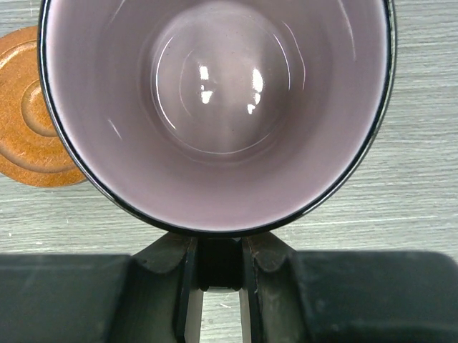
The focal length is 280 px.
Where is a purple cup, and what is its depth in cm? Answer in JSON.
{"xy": [215, 107], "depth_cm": 14.4}
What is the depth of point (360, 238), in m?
0.207
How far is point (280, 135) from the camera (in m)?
0.121
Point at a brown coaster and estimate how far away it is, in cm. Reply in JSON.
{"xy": [25, 128], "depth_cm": 19.0}
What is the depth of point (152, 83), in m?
0.132
